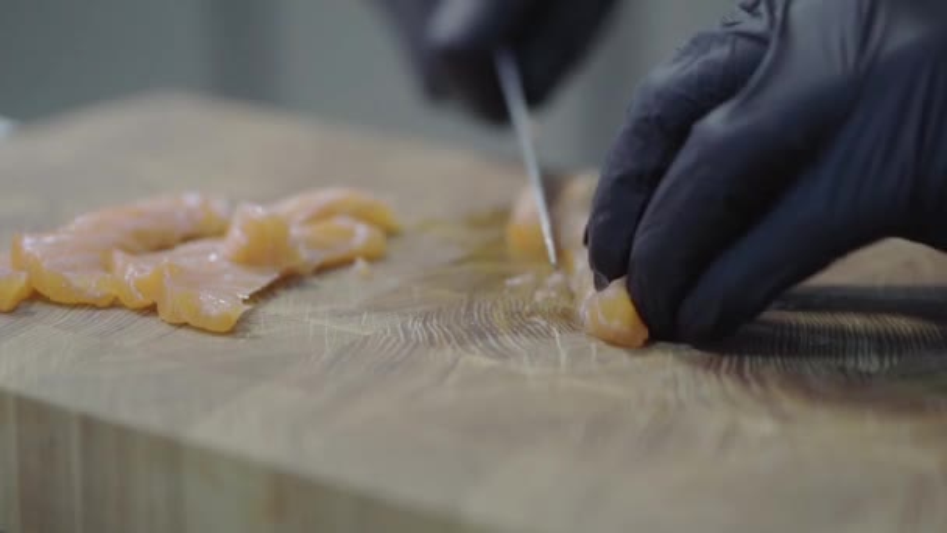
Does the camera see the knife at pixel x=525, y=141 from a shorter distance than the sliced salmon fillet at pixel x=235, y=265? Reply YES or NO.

NO

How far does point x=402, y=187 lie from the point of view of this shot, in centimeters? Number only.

61.8

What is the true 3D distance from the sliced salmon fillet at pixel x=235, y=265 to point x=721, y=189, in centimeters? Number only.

14.5

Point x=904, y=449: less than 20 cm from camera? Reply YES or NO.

NO

